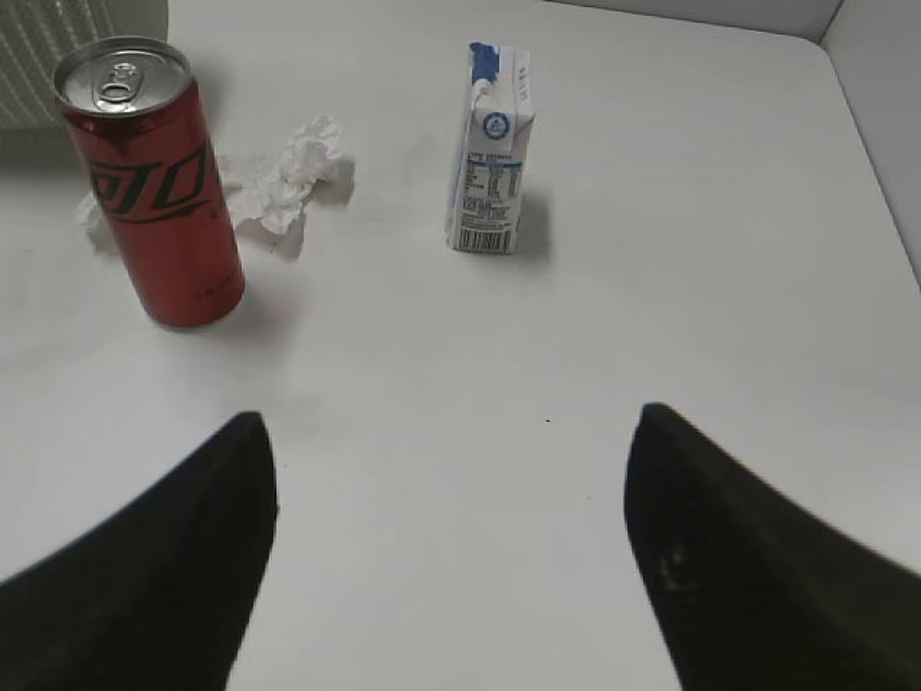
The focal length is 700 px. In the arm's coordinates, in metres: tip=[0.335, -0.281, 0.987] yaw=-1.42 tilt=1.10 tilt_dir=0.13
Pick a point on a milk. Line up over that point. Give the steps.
Milk: at (484, 209)
Spot straight below the gripper: below the image
Gap right in the image ≈ 0.027 m
Gap up in the image ≈ 0.243 m
Image right, in the arm's axes = (cos(yaw), sin(yaw)) = (cos(-1.42), sin(-1.42)) = (0.150, -0.989)
Image up, in the arm's axes = (-sin(yaw), cos(yaw)) = (0.989, 0.150)
Move = gap right · image right + gap up · image up = 0.027 · (0.150, -0.989) + 0.243 · (0.989, 0.150) = (0.244, 0.010) m
New position = tip + move = (0.335, -0.281) + (0.244, 0.010) = (0.579, -0.271) m
Length of the move = √(0.244² + 0.010²) = 0.244 m
Lined up before the move (within 0.02 m)? 0.244 ≥ 0.02, so no
